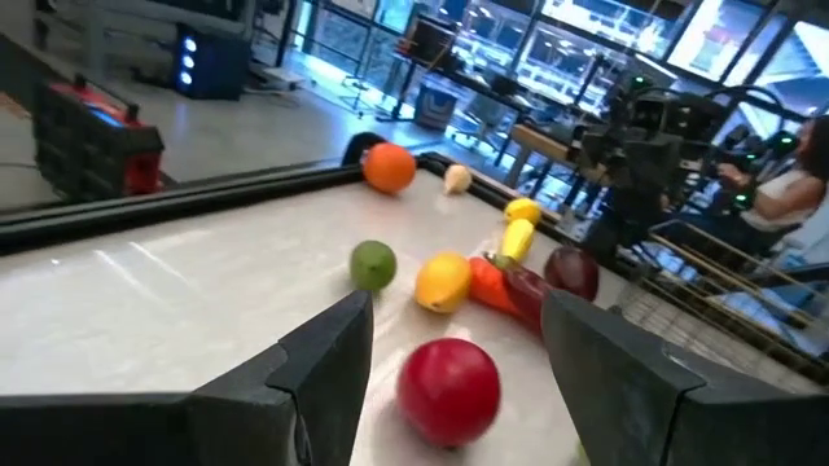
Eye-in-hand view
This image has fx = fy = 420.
<question>If you crop this photo a little at a time from the top edge, which of the red apple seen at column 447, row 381 or the orange seen at column 390, row 166 gets cut off first? Return JSON.</question>
<answer>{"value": "the orange"}</answer>
<question>If the orange seen at column 390, row 166 and the red apple were lined up directly in front of the lens without changing how far each is from it, which would stay fully visible, the red apple or the orange seen at column 390, row 166? Return JSON.</question>
<answer>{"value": "the red apple"}</answer>
<question>Suppose a laser rangefinder on the camera measures both. Which reflection returns later, the red apple or the orange seen at column 390, row 166? Return JSON.</question>
<answer>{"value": "the orange"}</answer>
<question>With scissors working up from the picture's bottom, which of the orange seen at column 390, row 166 or the red apple do they reach first? Return JSON.</question>
<answer>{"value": "the red apple"}</answer>
